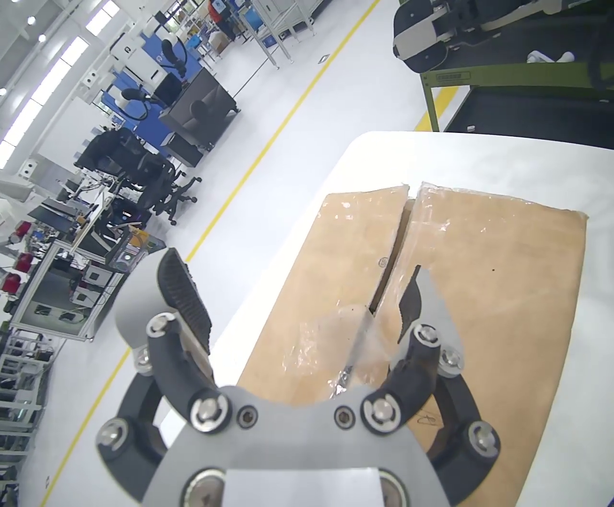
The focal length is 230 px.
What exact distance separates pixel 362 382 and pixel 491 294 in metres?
0.12

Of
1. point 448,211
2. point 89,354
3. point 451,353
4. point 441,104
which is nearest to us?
point 451,353

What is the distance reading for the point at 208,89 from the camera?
292.4cm

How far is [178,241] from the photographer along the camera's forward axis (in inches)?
98.73

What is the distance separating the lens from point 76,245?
7.400 ft

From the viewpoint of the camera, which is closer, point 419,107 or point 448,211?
point 448,211

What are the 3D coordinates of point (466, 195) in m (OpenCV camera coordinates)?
(0.152, -0.055, 0.202)

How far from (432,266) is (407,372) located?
144 millimetres

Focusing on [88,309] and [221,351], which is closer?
[221,351]

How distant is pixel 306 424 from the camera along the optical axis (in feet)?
0.19

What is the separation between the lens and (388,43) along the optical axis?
185.1 cm

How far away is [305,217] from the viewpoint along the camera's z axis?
55.2cm

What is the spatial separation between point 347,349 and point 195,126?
3.62 meters

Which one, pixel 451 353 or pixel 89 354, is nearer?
pixel 451 353

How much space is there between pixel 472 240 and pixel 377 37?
2.80 meters

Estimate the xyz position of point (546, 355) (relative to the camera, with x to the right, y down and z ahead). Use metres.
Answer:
(0.158, 0.063, 0.132)

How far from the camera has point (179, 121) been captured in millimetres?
2870

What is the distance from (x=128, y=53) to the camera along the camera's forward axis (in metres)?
2.47

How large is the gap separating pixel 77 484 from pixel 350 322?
315.3 centimetres

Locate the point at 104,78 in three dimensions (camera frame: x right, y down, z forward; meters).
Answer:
(-2.414, -2.201, 2.584)

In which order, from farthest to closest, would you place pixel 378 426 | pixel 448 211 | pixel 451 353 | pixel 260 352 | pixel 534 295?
1. pixel 260 352
2. pixel 448 211
3. pixel 534 295
4. pixel 451 353
5. pixel 378 426

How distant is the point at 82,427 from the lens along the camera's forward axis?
203.1 cm

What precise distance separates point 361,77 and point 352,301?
2.30 meters
